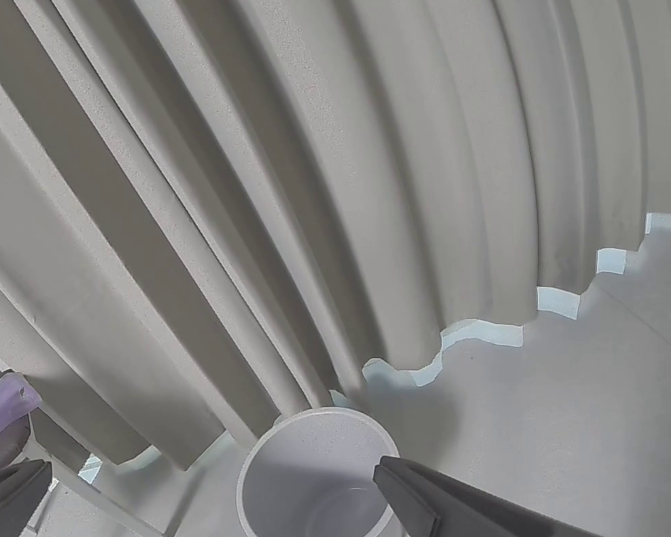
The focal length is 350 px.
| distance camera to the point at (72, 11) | 27.6 centimetres. |
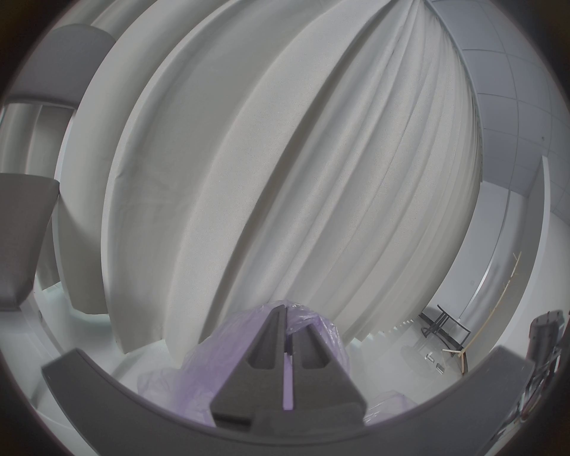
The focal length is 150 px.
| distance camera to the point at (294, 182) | 28.7 centimetres. |
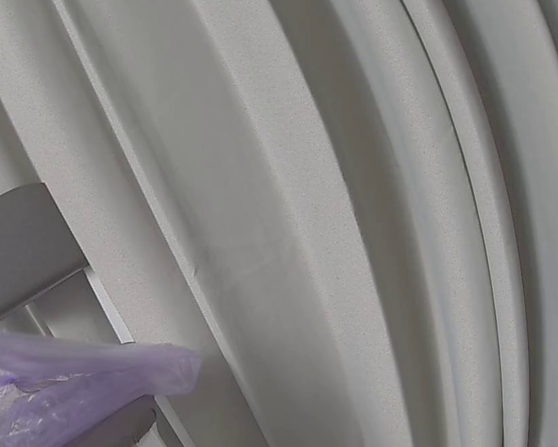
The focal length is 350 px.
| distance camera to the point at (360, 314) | 41.9 centimetres. |
